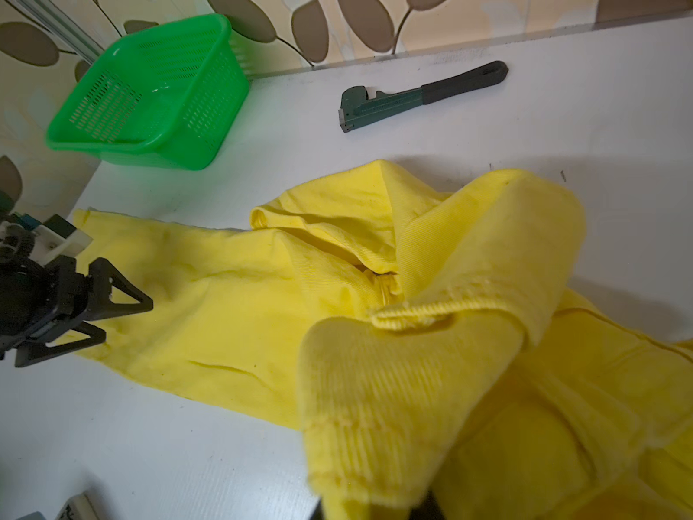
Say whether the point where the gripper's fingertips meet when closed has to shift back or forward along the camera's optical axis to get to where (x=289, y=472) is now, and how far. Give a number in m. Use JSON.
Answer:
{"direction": "forward", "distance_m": 0.191}

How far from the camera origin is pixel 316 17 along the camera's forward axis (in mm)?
459

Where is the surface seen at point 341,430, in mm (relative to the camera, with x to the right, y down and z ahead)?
(-1, 42, 78)

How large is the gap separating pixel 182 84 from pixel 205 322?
53.3cm

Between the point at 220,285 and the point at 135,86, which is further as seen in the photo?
the point at 135,86

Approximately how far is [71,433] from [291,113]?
51.7 centimetres

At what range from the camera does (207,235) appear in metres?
0.446

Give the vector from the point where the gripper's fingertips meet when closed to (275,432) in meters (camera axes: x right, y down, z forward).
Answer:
(-0.078, 0.114, 0.211)

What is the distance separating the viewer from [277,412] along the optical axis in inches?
12.09

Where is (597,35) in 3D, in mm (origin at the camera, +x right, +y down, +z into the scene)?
(298, -250, 312)

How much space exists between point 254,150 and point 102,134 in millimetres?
401

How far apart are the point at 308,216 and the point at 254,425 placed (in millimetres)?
219

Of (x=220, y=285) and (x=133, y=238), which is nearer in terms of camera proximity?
(x=220, y=285)

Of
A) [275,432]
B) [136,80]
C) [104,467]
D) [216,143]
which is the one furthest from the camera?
[136,80]

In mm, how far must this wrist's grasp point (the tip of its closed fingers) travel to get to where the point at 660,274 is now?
279

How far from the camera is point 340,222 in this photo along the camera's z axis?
13.24 inches

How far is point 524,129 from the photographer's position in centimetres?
30.9

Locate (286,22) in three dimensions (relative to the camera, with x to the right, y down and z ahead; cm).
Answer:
(-9.7, -36.8, 48.5)

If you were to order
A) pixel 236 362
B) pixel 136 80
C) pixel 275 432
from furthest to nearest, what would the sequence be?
1. pixel 136 80
2. pixel 236 362
3. pixel 275 432

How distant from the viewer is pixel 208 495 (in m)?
0.313

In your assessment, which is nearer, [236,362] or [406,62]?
[236,362]

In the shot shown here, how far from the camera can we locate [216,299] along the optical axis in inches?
15.14

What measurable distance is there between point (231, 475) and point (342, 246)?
0.796ft

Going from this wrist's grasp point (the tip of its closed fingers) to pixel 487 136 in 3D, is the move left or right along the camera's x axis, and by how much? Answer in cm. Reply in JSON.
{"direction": "right", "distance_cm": 15.8}

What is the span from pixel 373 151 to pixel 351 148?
0.034 metres

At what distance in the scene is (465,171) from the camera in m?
0.320

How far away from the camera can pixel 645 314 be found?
0.211 meters
